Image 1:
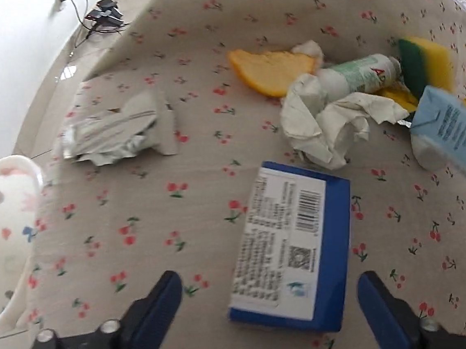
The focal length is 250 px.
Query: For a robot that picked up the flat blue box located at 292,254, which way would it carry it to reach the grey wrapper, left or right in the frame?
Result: Left.
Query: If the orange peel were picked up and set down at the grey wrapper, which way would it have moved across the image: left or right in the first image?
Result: Left.
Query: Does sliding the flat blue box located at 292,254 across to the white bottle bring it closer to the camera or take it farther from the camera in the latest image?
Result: Farther.
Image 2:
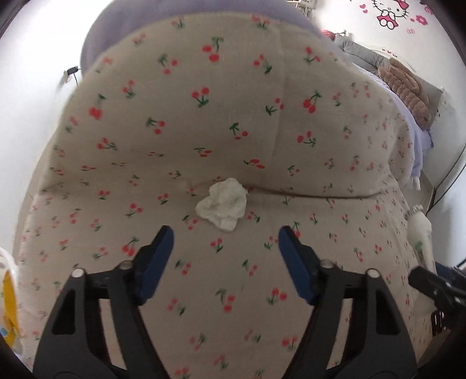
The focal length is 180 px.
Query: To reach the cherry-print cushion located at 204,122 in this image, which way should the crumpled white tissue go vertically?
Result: Up.
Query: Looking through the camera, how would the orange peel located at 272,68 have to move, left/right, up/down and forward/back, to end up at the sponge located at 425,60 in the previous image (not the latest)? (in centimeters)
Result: Right by 13.4 centimeters, up by 0.7 centimeters and back by 3.7 centimeters.
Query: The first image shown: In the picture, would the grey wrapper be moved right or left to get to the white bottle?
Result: Right.
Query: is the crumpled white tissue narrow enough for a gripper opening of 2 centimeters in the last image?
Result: No.
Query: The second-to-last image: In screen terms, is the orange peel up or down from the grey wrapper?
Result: Up.
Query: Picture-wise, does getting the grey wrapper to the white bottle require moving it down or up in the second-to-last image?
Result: Up.
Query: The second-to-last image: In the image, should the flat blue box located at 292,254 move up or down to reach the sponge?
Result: Up.
